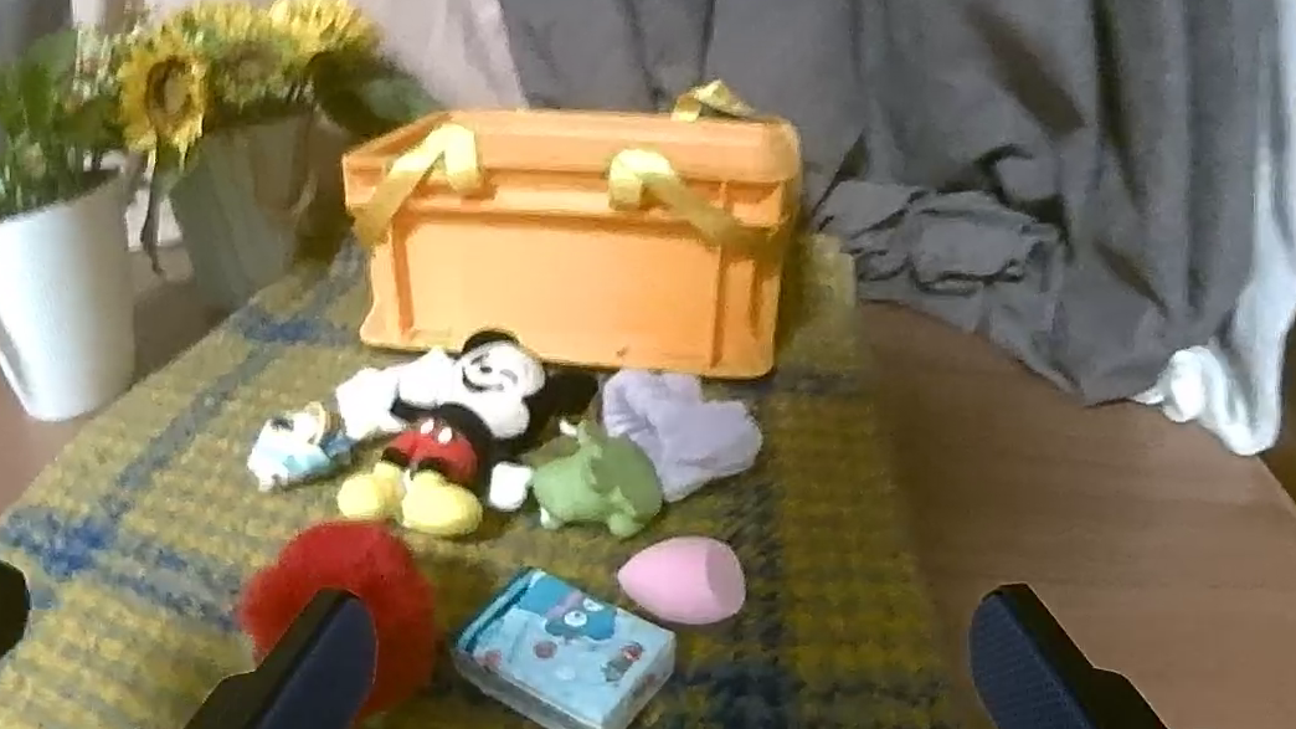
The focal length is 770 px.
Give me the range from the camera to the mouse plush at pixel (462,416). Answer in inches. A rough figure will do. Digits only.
15
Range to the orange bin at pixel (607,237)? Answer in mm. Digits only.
466
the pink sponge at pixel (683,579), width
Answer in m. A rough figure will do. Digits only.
0.04
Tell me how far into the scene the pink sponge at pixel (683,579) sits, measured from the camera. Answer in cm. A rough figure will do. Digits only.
31
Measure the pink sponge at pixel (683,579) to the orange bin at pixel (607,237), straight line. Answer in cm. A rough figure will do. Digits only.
24
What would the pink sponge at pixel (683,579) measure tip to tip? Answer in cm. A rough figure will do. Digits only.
5
